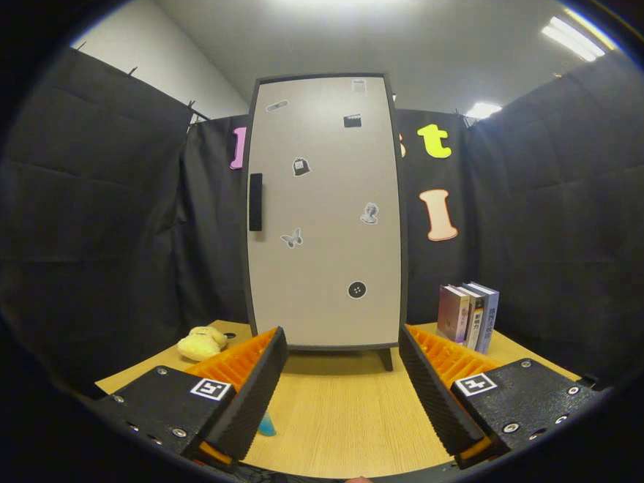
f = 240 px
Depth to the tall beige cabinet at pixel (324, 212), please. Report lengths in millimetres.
Approximately 509 mm.
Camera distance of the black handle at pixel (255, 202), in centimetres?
Approximately 49.4 cm.
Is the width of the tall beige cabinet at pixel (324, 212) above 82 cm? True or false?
False.
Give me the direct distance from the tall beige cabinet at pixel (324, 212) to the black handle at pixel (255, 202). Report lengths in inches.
Approximately 6.0 in.
